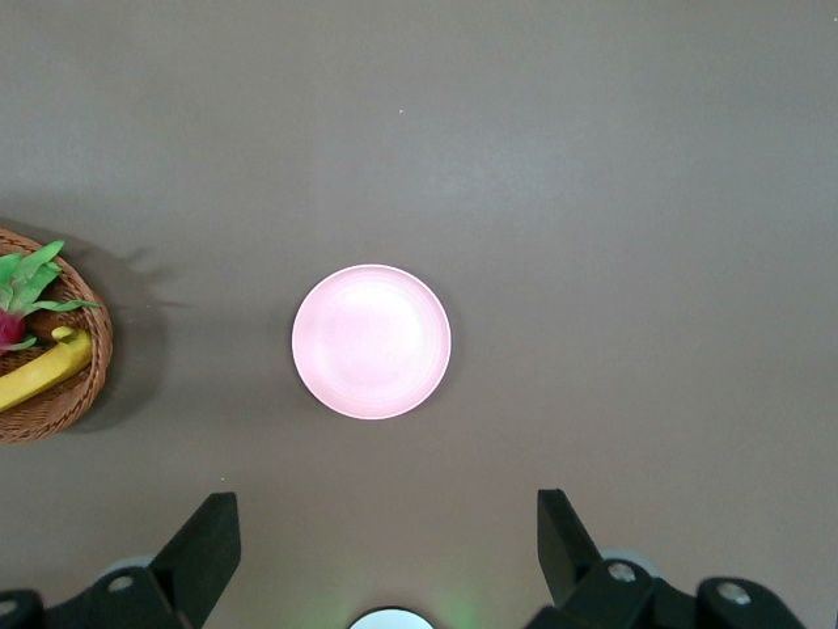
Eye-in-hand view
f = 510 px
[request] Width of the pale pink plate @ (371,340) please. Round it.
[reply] Around 20 cm
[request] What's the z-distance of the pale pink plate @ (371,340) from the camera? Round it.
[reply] Around 65 cm
